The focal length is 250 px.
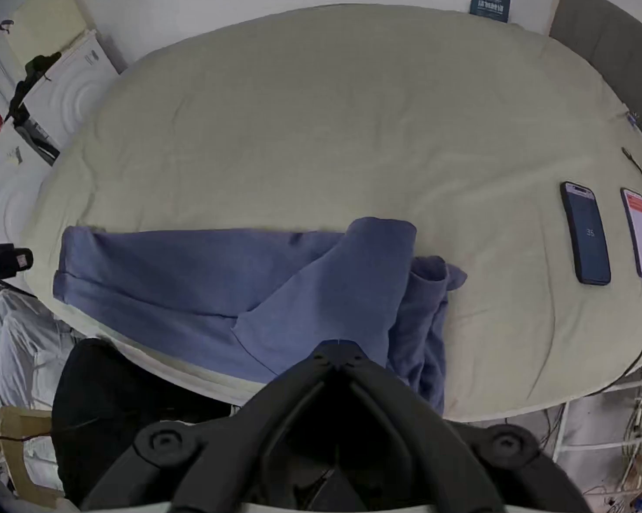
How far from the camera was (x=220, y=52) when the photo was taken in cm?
52.5

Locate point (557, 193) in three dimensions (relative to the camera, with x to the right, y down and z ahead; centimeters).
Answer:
(32.5, -7.9, 22.7)

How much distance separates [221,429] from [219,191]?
314 mm

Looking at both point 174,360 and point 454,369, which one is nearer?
point 454,369

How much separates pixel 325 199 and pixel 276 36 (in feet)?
1.963

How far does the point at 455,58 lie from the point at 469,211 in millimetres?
389

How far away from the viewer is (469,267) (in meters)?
0.227

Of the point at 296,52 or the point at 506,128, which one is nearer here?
the point at 506,128

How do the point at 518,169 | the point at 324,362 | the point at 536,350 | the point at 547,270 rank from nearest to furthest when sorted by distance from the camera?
the point at 324,362 < the point at 536,350 < the point at 547,270 < the point at 518,169

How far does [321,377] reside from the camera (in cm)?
8.1

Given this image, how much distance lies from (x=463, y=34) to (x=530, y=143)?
44.7cm

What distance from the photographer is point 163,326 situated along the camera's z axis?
0.249 metres

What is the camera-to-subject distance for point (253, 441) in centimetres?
4.9

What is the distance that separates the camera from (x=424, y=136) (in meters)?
0.289

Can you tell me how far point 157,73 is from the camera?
22.86 inches

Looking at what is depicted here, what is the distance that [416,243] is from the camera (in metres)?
0.246

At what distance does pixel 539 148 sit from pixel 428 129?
0.187 meters

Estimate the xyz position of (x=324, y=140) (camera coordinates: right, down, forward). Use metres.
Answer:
(0.002, -0.158, 0.314)

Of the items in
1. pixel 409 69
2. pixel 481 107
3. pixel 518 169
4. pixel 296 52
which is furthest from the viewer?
pixel 296 52

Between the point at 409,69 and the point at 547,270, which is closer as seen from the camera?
the point at 547,270

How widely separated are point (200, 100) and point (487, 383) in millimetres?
659

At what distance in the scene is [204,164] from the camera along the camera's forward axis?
1.117 ft

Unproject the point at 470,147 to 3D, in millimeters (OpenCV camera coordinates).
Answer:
(201, -145, 272)
